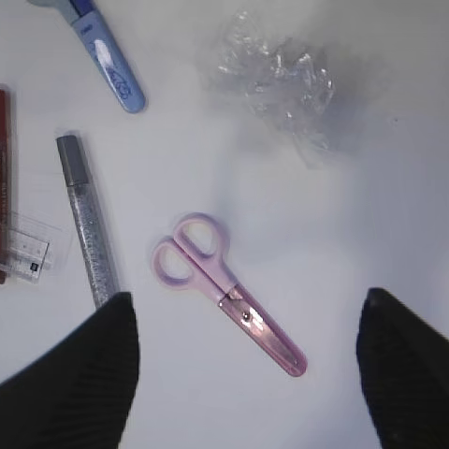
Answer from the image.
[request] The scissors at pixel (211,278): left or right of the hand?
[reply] left
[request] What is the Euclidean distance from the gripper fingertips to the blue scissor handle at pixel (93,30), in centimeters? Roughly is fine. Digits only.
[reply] 24
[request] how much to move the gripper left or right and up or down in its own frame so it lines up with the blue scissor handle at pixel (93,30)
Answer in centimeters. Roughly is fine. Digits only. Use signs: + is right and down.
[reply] (-9, -5)
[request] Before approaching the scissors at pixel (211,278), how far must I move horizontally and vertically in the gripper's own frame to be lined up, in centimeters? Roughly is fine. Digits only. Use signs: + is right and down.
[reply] (-2, 9)
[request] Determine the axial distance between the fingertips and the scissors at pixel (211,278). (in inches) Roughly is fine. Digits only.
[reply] 6
